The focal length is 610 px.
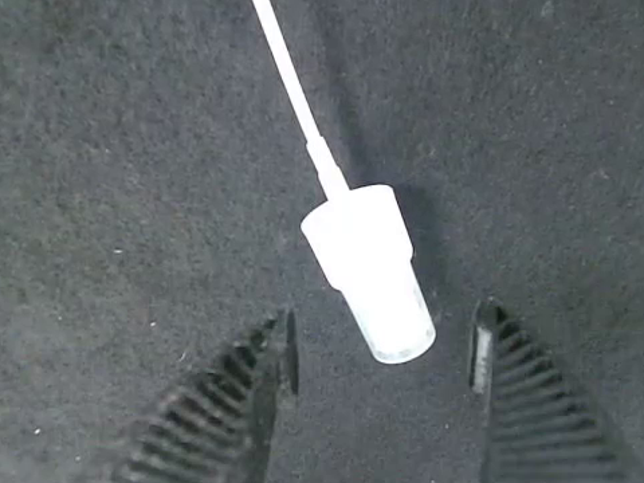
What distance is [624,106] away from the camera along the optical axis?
147 millimetres

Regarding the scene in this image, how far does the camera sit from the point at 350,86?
146 millimetres

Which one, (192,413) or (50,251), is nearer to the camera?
(192,413)

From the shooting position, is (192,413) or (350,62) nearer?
(192,413)

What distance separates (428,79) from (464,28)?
14 millimetres

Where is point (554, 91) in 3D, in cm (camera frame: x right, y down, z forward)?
(5.6, -3.6, 14.6)

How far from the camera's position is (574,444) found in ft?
0.292

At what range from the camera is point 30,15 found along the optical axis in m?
0.142

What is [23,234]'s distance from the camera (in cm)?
15.7

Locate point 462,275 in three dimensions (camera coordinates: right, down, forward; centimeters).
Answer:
(3.7, 0.9, 16.1)

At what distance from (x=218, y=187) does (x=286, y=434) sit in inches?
2.93

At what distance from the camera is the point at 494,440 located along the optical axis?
90 millimetres

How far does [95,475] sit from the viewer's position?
0.086 m

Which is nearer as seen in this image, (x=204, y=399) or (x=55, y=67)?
(x=204, y=399)

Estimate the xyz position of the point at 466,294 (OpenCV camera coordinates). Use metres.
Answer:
(0.039, 0.014, 0.162)

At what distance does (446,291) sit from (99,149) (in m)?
0.095

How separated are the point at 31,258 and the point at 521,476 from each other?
0.427ft

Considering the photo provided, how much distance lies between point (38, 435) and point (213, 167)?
9.4 centimetres

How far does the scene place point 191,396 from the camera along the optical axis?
10.1 cm

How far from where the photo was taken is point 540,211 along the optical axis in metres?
0.155
